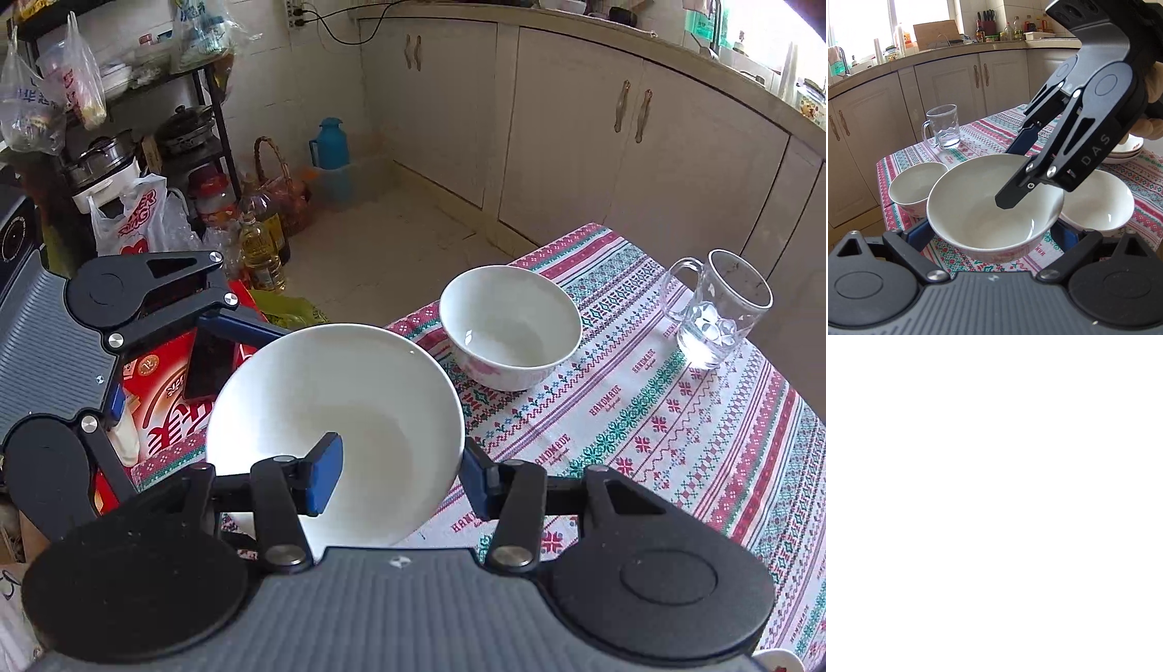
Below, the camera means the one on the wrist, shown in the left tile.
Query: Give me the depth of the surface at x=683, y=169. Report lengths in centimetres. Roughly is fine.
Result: The depth is 62 cm.
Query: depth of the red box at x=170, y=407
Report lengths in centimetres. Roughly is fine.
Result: About 44 cm from the camera.
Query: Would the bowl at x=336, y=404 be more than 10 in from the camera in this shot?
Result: no
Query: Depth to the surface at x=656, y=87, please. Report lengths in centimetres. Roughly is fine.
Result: The surface at x=656, y=87 sits about 55 cm away.
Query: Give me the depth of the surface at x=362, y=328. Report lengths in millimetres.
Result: Roughly 163 mm.
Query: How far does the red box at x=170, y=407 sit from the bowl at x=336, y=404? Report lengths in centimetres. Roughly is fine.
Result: About 39 cm.
